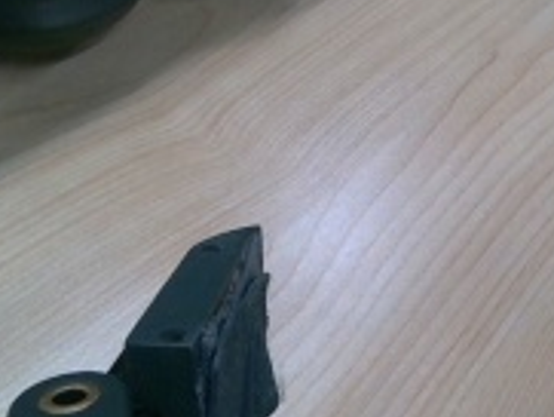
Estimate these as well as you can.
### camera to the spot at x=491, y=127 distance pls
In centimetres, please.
In this image, the depth of the spot at x=491, y=127 is roughly 27 centimetres.

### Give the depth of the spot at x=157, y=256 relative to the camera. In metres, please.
The z-distance from the camera to the spot at x=157, y=256 is 0.21 metres.

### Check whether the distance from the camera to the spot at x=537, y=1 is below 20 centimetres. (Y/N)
N.

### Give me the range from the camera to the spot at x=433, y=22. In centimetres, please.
Along the camera's viewing axis, the spot at x=433, y=22 is 31 centimetres out.

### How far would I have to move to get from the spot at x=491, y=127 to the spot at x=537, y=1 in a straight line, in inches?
The spot at x=491, y=127 and the spot at x=537, y=1 sit about 4 inches from each other.

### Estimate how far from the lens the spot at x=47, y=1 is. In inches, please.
The spot at x=47, y=1 has a depth from the camera of 9 inches.

